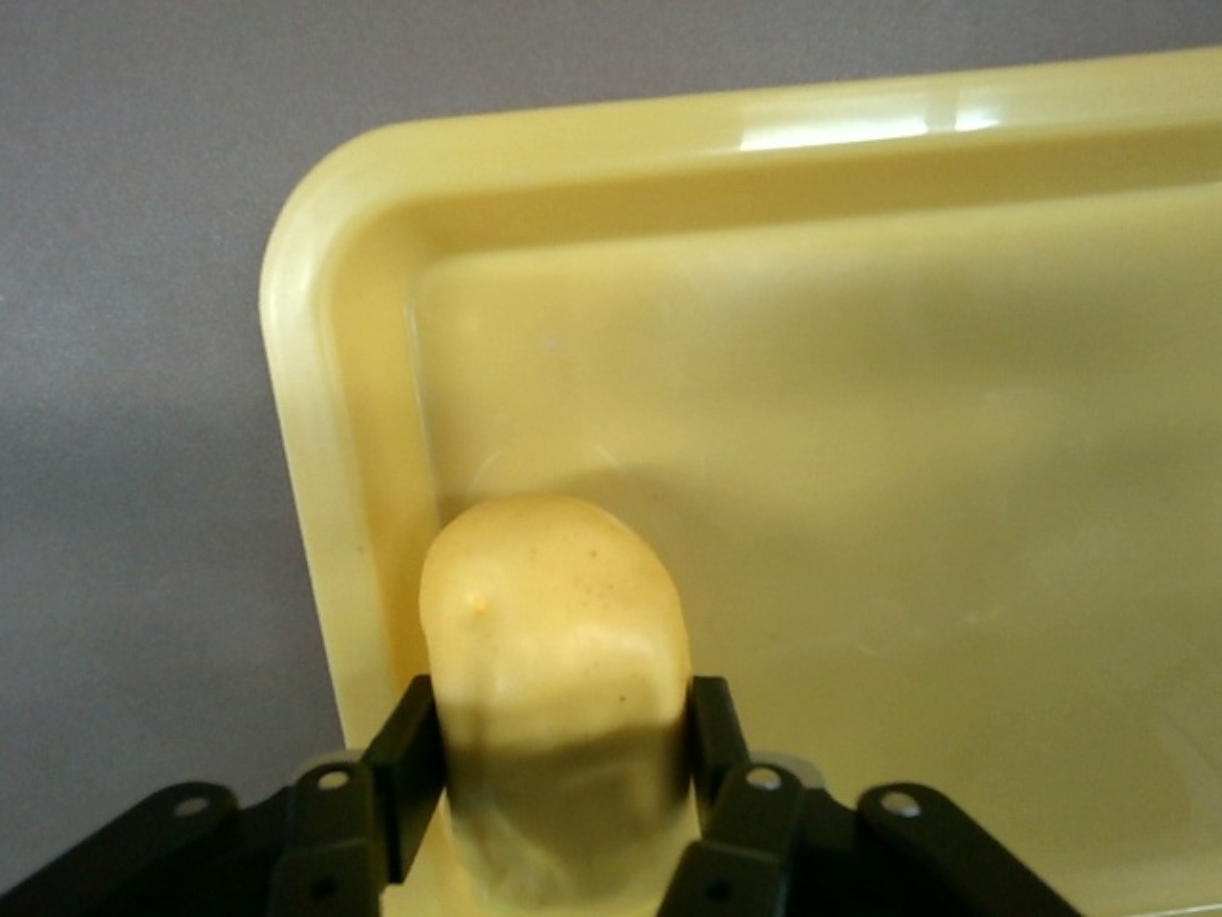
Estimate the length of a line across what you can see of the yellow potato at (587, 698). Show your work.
Real size ≈ 4.7 cm
Edges: (438, 717), (688, 686)
Size in the image = √((688 − 438)² + (717 − 686)²) = 252 px
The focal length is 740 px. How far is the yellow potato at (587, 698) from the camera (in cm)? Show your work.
Distance = focal length × real size / size in the image = 740 × 4.7 / 252 = 13.8 cm
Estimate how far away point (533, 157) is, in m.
0.159
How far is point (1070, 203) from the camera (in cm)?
18.5
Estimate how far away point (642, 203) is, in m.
0.171
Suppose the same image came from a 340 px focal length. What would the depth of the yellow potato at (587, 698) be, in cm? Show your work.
Distance = focal length × real size / size in the image = 340 × 4.7 / 252 = 6.3 cm
